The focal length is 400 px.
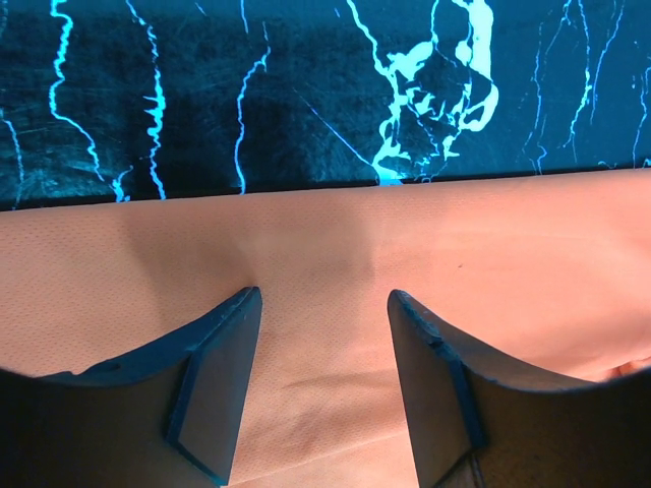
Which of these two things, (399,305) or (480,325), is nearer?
(399,305)

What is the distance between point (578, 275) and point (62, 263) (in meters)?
0.237

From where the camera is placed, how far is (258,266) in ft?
0.491

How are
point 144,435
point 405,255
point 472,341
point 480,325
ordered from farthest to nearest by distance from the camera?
1. point 480,325
2. point 405,255
3. point 472,341
4. point 144,435

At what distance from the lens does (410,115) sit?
15.3 centimetres

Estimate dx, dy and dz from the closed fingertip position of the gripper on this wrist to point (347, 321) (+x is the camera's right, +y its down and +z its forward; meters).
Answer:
(0.011, 0.013, 0.022)

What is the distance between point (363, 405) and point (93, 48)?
174 mm

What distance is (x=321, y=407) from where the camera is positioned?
0.180 m

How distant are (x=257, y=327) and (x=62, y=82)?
3.91 inches

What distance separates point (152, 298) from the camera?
0.451 ft

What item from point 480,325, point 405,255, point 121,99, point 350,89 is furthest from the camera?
point 480,325

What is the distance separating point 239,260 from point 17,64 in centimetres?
8.6

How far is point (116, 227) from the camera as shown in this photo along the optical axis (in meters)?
0.129

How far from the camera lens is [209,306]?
147 mm

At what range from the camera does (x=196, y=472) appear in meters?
0.085

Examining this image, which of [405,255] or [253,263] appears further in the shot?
[405,255]

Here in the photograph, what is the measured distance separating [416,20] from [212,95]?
0.257 ft

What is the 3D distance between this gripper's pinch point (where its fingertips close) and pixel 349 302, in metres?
0.022

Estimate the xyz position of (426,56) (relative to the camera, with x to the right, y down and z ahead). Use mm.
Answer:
(37, -72, 148)

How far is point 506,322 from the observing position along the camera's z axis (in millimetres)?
204

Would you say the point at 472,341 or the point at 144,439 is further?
the point at 472,341

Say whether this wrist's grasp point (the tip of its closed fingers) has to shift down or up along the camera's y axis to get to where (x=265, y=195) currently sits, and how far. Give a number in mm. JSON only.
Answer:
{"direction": "up", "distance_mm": 38}

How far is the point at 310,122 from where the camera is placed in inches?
5.53

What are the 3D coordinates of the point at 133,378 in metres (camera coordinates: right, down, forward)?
(-0.030, 0.020, 0.061)

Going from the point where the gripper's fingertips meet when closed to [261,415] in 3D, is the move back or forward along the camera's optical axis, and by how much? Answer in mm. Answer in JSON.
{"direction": "forward", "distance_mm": 21}

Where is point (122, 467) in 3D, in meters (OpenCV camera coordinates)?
(-0.031, 0.034, 0.060)
